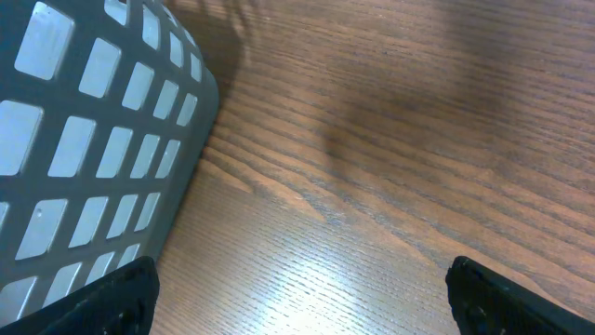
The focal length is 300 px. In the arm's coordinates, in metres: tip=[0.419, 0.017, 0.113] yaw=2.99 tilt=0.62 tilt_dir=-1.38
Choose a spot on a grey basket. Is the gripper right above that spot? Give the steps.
Grey basket: pixel (110, 100)
Going straight down, the gripper lands at: (335, 237)
Offset right in the picture ≈ -0.081 m
Offset up in the picture ≈ 0.065 m
Picture right, in the arm's axes = (cos(yaw), sin(yaw)) = (cos(2.99), sin(2.99)) = (-0.989, 0.151)
Picture up, in the arm's axes = (-sin(yaw), cos(yaw)) = (-0.151, -0.989)
Move = offset right × picture right + offset up × picture up = -0.081 × (-0.989, 0.151) + 0.065 × (-0.151, -0.989) = (0.070, -0.077) m
New position = tip + move = (0.419, 0.017) + (0.070, -0.077) = (0.489, -0.060) m
Distance to move = √(0.070² + (-0.077)²) = 0.104 m
Lined up (within 0.02 m)? 0.104 ≥ 0.02, so no
